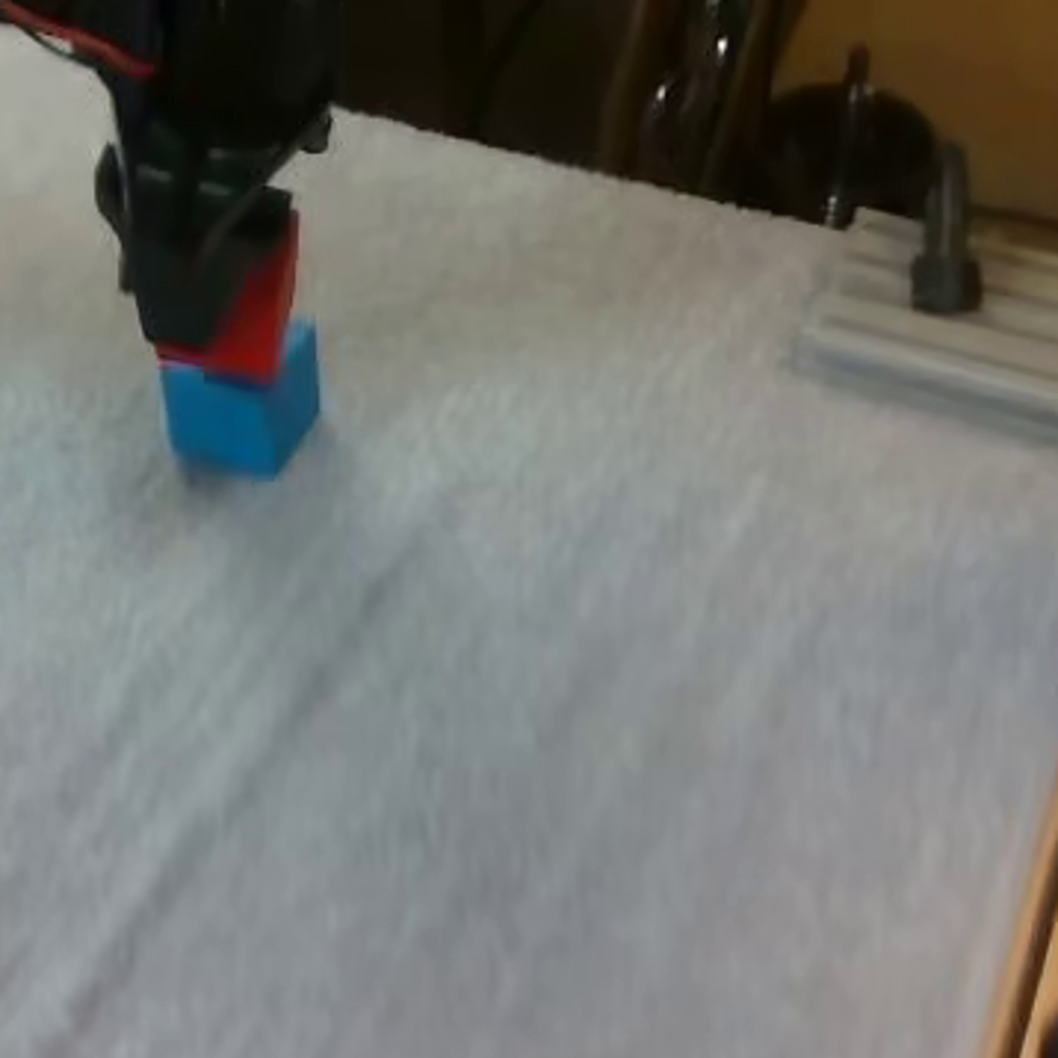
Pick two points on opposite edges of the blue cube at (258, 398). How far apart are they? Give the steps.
Physical span ≈ 5.1 cm
Opposite edges: (164, 398), (317, 398)
Apparent span = 317 - 164 = 153 px
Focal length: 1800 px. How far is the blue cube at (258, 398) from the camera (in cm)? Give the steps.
Depth = focal length * physical span / apparent span = 1800 * 5.1 / 153 = 60.0 cm
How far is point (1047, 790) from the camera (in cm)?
49.5
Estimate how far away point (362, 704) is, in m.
0.531
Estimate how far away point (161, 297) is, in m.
0.525
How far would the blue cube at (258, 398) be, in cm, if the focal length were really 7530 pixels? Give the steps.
Depth = focal length * physical span / apparent span = 7530 * 5.1 / 153 = 251.0 cm
